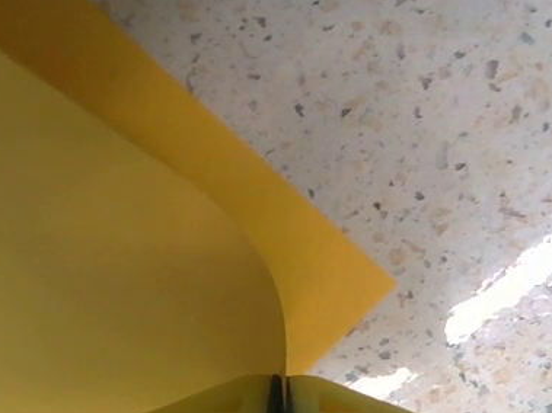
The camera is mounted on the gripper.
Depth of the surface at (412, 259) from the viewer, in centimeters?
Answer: 11.6 cm
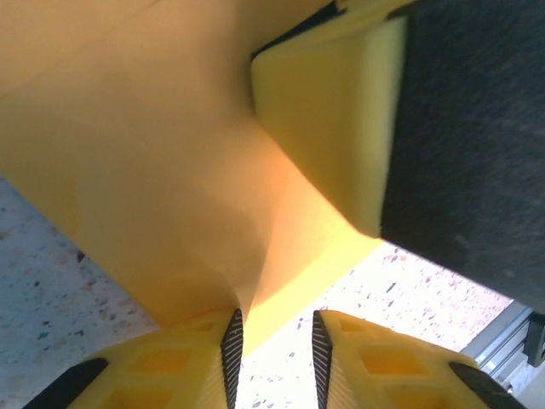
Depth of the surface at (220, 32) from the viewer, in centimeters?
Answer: 6.8 cm
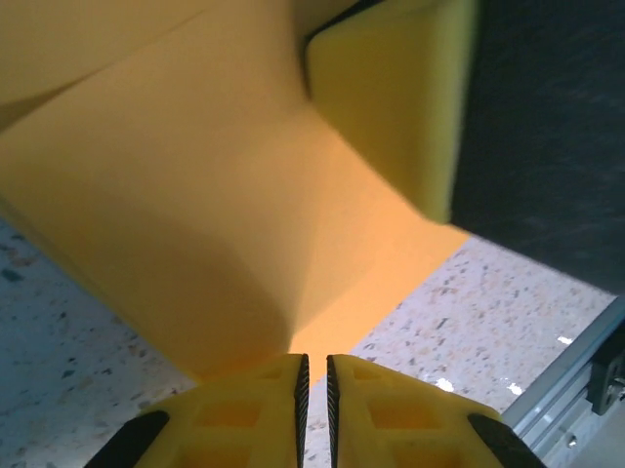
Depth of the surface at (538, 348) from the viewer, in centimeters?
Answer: 20.1 cm
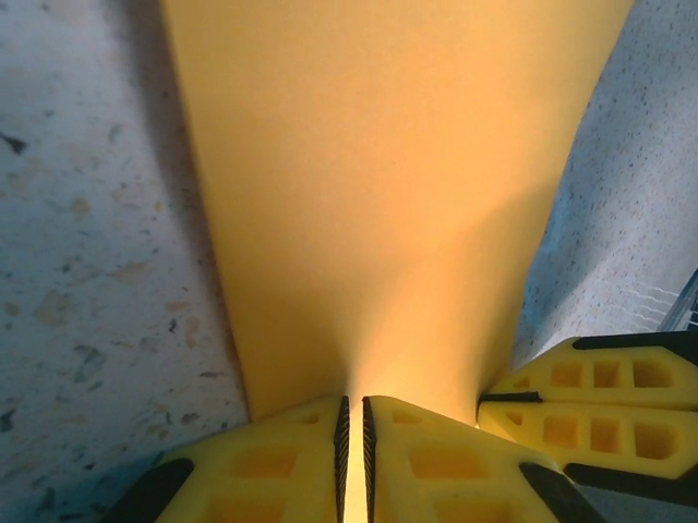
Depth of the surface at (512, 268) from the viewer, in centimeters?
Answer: 13.1 cm
